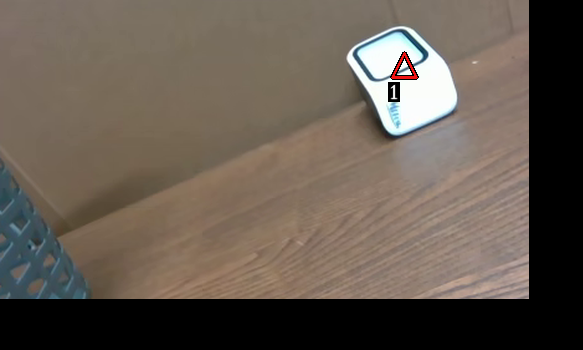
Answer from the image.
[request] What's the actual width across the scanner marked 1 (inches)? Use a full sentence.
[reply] The scanner marked 1 has a width of 4 inches.
